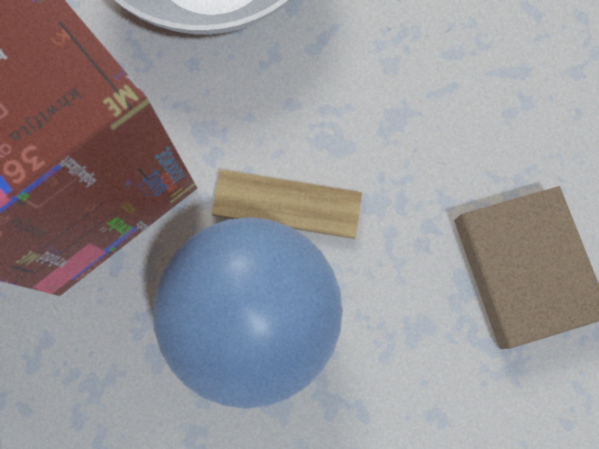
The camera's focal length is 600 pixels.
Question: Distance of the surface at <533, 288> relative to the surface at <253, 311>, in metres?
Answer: 0.121

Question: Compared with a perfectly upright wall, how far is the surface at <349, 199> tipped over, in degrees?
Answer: 90

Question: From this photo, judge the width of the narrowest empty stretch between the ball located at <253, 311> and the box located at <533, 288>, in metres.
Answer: 0.062

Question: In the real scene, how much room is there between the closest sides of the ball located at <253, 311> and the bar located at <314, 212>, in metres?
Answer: 0.015

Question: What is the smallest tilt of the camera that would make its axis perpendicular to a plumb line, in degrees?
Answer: 78

